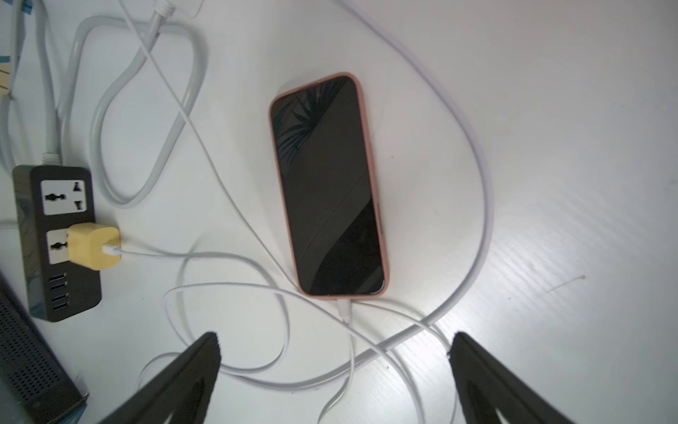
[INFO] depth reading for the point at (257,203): 211 mm
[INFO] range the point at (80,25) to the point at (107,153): 131 mm
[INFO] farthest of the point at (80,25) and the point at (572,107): the point at (80,25)
